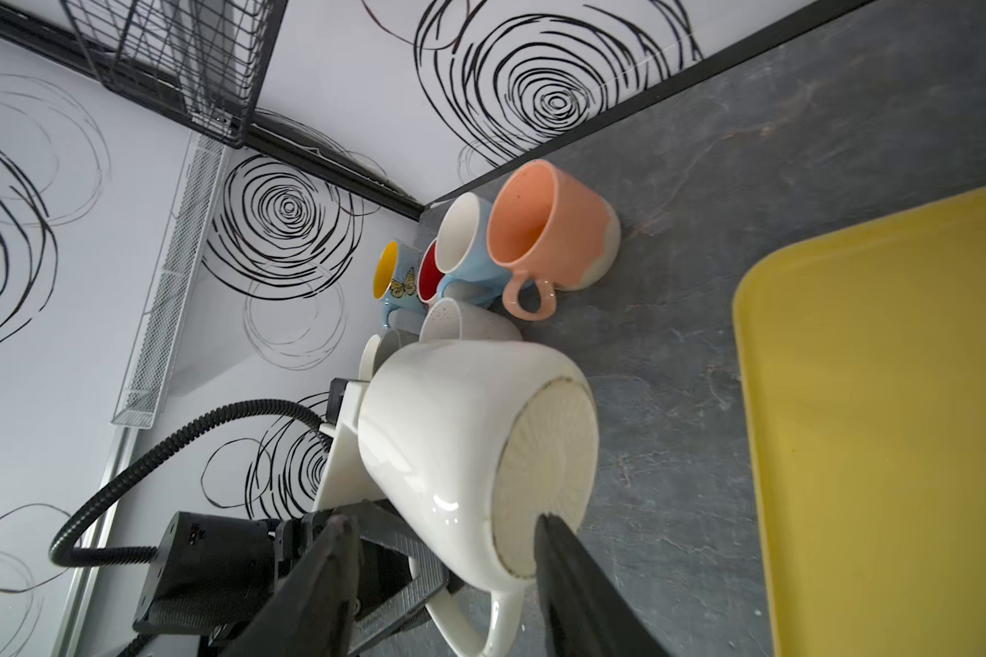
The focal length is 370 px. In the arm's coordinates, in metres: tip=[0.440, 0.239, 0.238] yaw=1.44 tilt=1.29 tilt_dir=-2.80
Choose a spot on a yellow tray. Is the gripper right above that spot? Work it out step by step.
Yellow tray: at (863, 310)
Going straight down, the gripper lands at: (786, 548)
Error right in the picture ≈ 0.075 m
Error up in the picture ≈ 0.100 m
Picture right, in the arm's axes = (cos(yaw), sin(yaw)) = (cos(1.44), sin(1.44)) = (0.130, 0.991)
Picture up, in the arm's axes = (-sin(yaw), cos(yaw)) = (-0.991, 0.130)
Move = error right * picture right + error up * picture up = 0.075 * (0.130, 0.991) + 0.100 * (-0.991, 0.130) = (-0.089, 0.087) m
New position = tip + move = (0.440, 0.239) + (-0.089, 0.087) = (0.351, 0.326) m
Length of the move = sqrt((-0.089)^2 + 0.087^2) = 0.124 m
Lined up (within 0.02 m)? 0.124 >= 0.02, so no
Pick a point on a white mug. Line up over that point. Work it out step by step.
White mug: at (459, 324)
Going straight down, the gripper lands at: (786, 548)
Error right in the picture ≈ -0.169 m
Error up in the picture ≈ 0.190 m
Picture right, in the arm's axes = (cos(yaw), sin(yaw)) = (cos(1.44), sin(1.44)) = (0.130, 0.991)
Picture up, in the arm's axes = (-sin(yaw), cos(yaw)) = (-0.991, 0.130)
Move = error right * picture right + error up * picture up = -0.169 * (0.130, 0.991) + 0.190 * (-0.991, 0.130) = (-0.210, -0.143) m
New position = tip + move = (0.440, 0.239) + (-0.210, -0.143) = (0.230, 0.096) m
Length of the move = sqrt((-0.210)^2 + (-0.143)^2) = 0.254 m
Lined up already (within 0.02 m)? 0.254 >= 0.02, so no
